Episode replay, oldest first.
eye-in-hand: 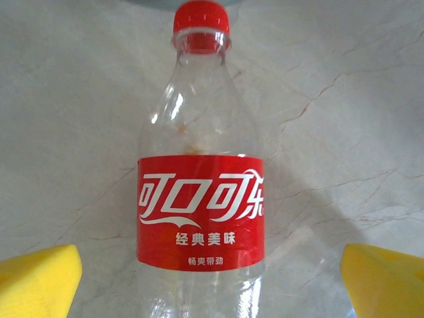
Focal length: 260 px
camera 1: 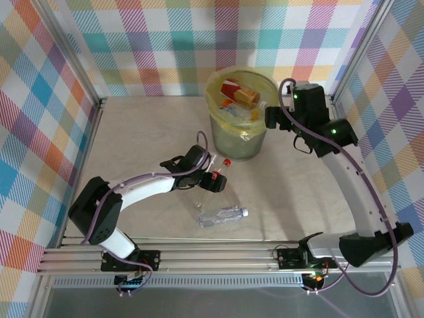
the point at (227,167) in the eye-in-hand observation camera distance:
10.4 cm
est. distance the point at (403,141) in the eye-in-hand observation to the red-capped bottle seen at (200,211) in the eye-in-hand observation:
19.3 cm
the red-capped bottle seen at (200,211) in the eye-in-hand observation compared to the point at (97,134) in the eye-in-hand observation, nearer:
The red-capped bottle seen at (200,211) in the eye-in-hand observation
